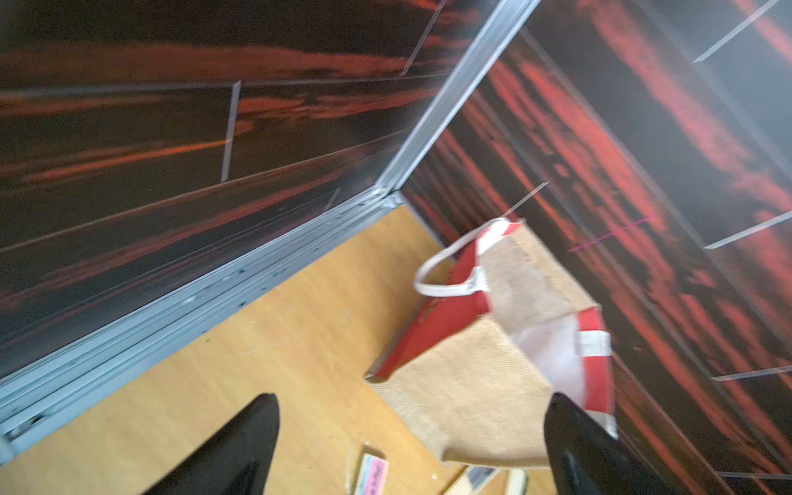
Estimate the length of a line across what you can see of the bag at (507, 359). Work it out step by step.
Actual size ≈ 33.0 cm
Edge pixels: (419, 439), (584, 291)
Size in pixels = √((584 - 419)² + (439 - 291)²) = 222 px
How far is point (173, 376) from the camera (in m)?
0.31
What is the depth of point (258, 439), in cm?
8.0
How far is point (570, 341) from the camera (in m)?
0.42
